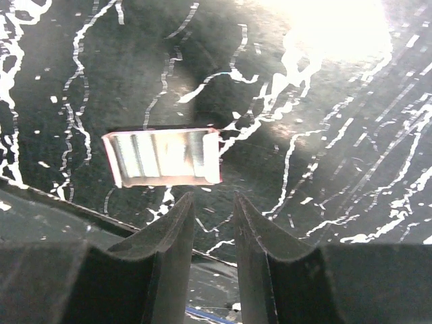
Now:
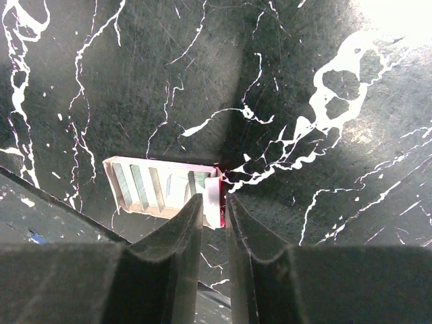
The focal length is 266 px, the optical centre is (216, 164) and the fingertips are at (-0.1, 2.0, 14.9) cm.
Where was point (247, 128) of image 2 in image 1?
[236, 89]
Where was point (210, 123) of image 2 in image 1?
[205, 88]
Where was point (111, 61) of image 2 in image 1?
[113, 38]
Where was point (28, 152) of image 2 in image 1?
[11, 144]
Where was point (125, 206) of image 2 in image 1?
[124, 180]
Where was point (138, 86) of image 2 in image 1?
[139, 60]
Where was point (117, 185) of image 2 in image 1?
[116, 160]
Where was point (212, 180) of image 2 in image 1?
[210, 136]
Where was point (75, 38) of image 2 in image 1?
[77, 19]
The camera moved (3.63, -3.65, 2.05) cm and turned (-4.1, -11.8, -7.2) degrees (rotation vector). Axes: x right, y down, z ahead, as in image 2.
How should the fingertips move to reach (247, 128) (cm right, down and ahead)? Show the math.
In image 1: (236, 89)
Lens distortion: small
With the camera's turn undone = (236, 89) rotated by (4.1, 11.8, 7.2) degrees = (305, 71)
Disparity in x = 305 - 247 = 58 px
Pixels from centre = 305 - 216 = 89 px
Depth = (focal length * move right - pixels from centre * move ahead) / disparity = (266 * 3.63 - 89 * 2.05) / 58 = (965.58 - 182.45) / 58 = 783.13 / 58 = 13.5 cm
Right of the camera = (x - centre x) * depth / focal length = (247 - 216) * 13.5 / 266 = 1.6 cm
Down from the camera = (y - centre y) * depth / focal length = (128 - 164) * 13.5 / 266 = -1.8 cm
From the fingertips = (right, down, depth) - fingertips = (1.6, -1.8, 13.5) - (-0.1, 2.0, 14.9) = (1.7, -3.8, -1.4) cm
Between the fingers? no
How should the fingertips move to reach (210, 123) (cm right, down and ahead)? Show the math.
In image 1: (205, 88)
Lens distortion: small
With the camera's turn undone = (205, 88) rotated by (4.1, 11.8, 7.2) degrees = (272, 68)
Disparity in x = 272 - 210 = 62 px
Pixels from centre = 272 - 216 = 56 px
Depth = (focal length * move right - pixels from centre * move ahead) / disparity = (266 * 3.63 - 56 * 2.05) / 62 = (965.58 - 114.8) / 62 = 850.78 / 62 = 13.7 cm
Right of the camera = (x - centre x) * depth / focal length = (210 - 216) * 13.7 / 266 = -0.3 cm
Down from the camera = (y - centre y) * depth / focal length = (123 - 164) * 13.7 / 266 = -2.1 cm
From the fingertips = (right, down, depth) - fingertips = (-0.3, -2.1, 13.7) - (-0.1, 2.0, 14.9) = (-0.2, -4.1, -1.2) cm
Between the fingers? no
